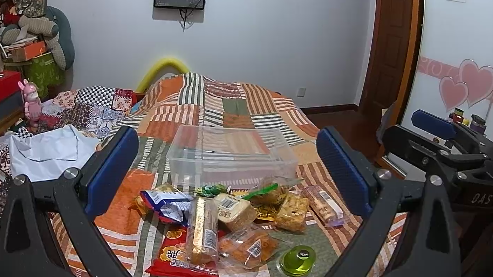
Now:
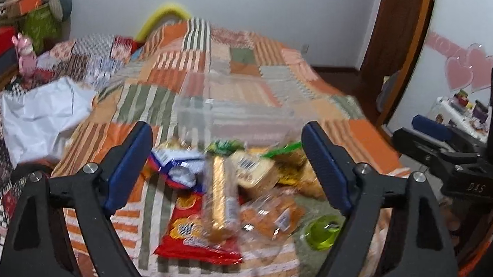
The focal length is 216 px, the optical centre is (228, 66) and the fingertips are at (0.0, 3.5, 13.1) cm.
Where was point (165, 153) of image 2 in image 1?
[158, 194]
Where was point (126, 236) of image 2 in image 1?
[124, 260]
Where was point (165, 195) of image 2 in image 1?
[158, 229]
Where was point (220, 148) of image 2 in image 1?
[206, 191]
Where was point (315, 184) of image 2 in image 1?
[290, 219]
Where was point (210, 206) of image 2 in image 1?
[191, 235]
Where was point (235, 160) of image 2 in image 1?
[217, 201]
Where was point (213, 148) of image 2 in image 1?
[200, 191]
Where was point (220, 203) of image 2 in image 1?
[199, 233]
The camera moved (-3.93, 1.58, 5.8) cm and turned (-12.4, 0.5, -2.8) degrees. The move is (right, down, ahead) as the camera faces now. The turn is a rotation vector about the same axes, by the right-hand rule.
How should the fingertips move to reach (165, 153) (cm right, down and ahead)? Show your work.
In image 1: (158, 194)
Lens distortion: too large to triangulate
Depth by eye ≈ 26.6 cm
Right of the camera ≈ -8.5 cm
Down from the camera ≈ 11.9 cm
From the fingertips = (right, down, depth) - fingertips = (-8.5, 11.9, 26.6) - (0.0, 3.5, 13.1) = (-8.5, 8.4, 13.5) cm
Between the fingers? no
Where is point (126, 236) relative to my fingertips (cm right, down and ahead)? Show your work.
In image 1: (124, 260)
Lens distortion: too large to triangulate
Depth by eye ≈ 18.2 cm
Right of the camera ≈ -12.7 cm
Down from the camera ≈ 21.2 cm
From the fingertips = (right, down, depth) - fingertips = (-12.7, 21.2, 18.2) - (0.0, 3.5, 13.1) = (-12.7, 17.7, 5.1) cm
Between the fingers? no
